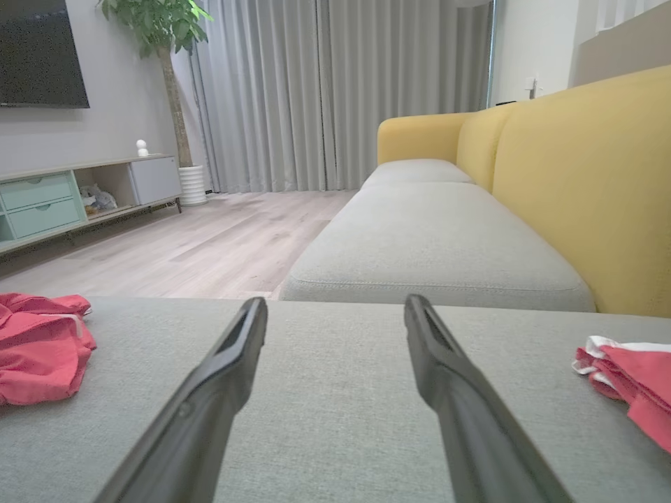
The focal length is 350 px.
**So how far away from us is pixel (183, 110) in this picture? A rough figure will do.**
3.36 metres

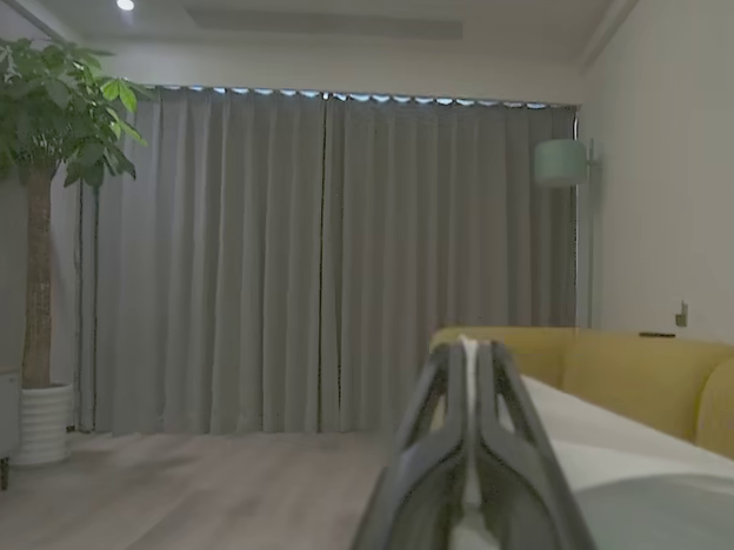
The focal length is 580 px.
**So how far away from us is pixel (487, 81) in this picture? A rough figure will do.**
3.45 metres

